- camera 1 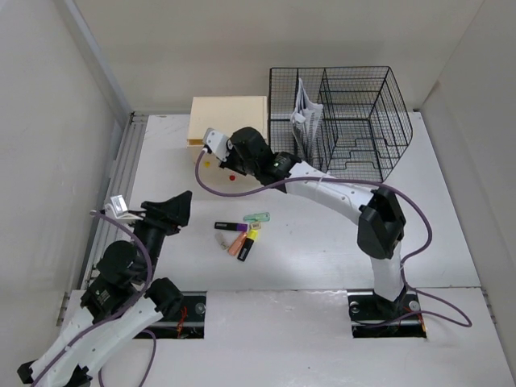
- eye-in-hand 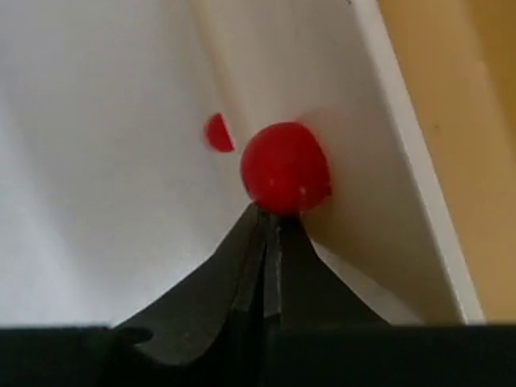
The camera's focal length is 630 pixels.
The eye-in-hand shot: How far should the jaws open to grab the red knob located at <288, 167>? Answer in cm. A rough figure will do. 2
